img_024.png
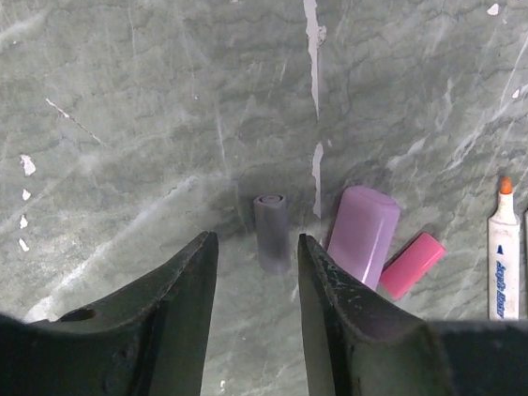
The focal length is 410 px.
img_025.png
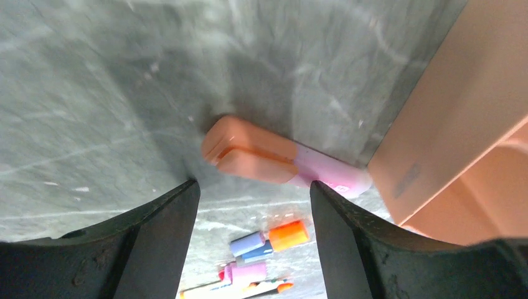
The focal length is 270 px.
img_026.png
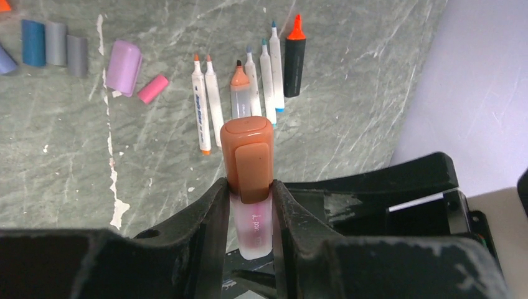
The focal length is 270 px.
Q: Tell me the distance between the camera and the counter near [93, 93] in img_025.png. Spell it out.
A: Ninety millimetres
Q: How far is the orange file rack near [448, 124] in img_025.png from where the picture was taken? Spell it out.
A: One hundred eight millimetres
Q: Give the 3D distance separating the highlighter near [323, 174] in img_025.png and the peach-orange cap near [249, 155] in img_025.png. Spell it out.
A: Fifty-nine millimetres
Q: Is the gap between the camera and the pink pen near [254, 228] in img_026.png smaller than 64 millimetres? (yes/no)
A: No
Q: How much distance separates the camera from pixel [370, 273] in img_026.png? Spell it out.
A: Thirty-one millimetres
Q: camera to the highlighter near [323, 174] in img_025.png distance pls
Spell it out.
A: One hundred fifty-six millimetres
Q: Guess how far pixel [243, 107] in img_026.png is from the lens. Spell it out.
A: Three hundred fifteen millimetres
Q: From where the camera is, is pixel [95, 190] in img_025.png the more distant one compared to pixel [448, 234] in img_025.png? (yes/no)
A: No
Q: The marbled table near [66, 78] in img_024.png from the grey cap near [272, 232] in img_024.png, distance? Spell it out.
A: Eighty-eight millimetres
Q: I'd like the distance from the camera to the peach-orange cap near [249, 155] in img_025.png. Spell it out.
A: One hundred sixteen millimetres
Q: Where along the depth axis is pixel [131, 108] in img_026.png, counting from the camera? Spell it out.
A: Two hundred fifty-four millimetres
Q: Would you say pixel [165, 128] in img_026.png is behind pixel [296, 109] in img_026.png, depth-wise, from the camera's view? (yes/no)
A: No
